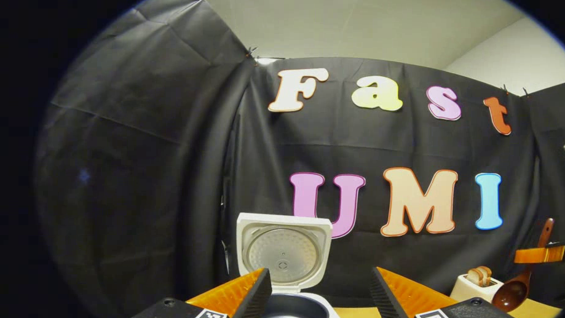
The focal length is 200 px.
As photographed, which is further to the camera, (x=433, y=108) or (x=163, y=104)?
(x=433, y=108)

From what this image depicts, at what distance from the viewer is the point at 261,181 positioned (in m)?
0.885

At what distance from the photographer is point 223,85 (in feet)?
2.828

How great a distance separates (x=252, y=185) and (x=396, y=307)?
33.08 inches

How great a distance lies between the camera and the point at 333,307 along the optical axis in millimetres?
611

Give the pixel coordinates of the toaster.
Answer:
(477, 285)

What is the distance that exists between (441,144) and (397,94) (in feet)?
1.175

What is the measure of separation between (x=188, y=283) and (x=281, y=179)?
0.648 m

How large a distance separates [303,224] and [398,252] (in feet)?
1.697

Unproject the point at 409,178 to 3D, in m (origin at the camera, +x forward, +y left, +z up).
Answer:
(0.682, -0.516, -0.080)

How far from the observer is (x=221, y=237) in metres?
0.792

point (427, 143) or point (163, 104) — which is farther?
point (427, 143)

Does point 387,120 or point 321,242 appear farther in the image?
point 387,120

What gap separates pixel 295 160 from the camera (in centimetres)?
87.4

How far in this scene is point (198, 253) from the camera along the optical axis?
2.126 feet

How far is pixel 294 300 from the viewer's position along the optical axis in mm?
385

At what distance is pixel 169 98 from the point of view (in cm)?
53.1

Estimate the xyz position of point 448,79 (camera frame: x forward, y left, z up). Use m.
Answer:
(0.754, -0.911, 0.592)
